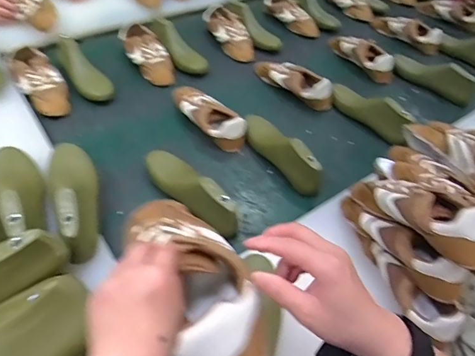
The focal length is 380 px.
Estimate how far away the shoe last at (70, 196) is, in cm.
64.6
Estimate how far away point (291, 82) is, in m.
1.007
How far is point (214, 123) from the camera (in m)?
0.879
